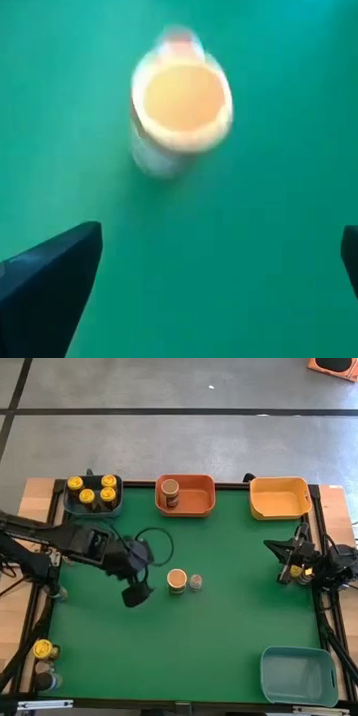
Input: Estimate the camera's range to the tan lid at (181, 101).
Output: It's roughly 20.8 cm from the lens.
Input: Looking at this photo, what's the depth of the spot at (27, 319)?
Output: It's 6.9 cm away.
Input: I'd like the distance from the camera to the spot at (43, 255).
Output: Close to 8.0 cm.
